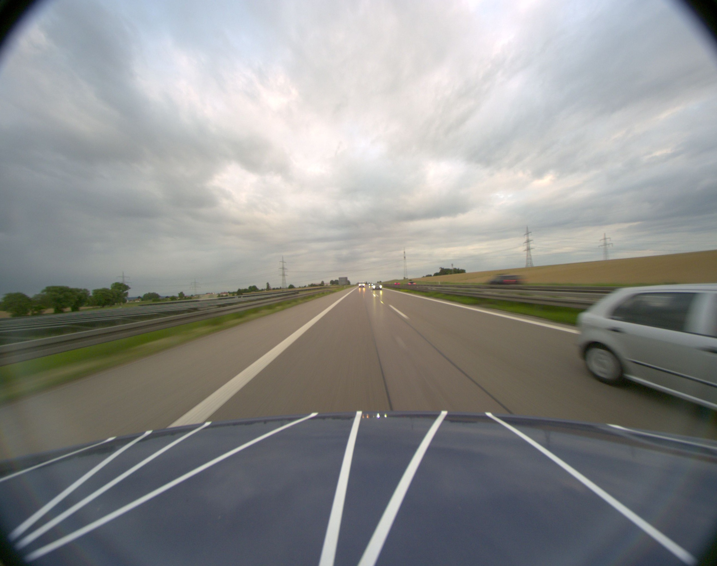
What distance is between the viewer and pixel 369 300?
77.7 feet

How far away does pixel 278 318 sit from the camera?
41.4ft

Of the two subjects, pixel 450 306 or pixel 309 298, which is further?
pixel 309 298

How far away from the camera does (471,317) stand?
10.9 meters

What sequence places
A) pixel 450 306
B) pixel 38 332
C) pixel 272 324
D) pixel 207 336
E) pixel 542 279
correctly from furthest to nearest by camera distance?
pixel 38 332 → pixel 542 279 → pixel 450 306 → pixel 272 324 → pixel 207 336

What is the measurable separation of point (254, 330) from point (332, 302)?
12694mm

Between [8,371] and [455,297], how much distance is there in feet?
72.1

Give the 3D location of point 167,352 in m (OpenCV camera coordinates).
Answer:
(-4.99, 1.71, 6.51)

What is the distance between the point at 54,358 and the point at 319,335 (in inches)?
218

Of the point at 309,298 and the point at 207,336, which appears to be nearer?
the point at 207,336

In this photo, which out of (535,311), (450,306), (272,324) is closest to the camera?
(535,311)

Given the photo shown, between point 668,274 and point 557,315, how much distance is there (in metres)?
65.3

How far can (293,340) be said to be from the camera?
7.57 metres

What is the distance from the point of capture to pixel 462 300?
17773mm

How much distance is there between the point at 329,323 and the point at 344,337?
305 centimetres

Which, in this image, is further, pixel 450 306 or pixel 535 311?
pixel 450 306

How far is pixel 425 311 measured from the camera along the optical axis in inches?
545

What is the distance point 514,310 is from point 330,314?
919cm

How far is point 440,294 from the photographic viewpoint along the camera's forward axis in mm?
23779

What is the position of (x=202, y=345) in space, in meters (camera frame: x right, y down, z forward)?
(-4.63, 1.74, 7.42)

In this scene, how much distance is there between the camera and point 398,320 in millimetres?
10681

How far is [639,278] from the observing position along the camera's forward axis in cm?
4408

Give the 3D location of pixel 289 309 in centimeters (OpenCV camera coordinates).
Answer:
(-474, 162, 1696)
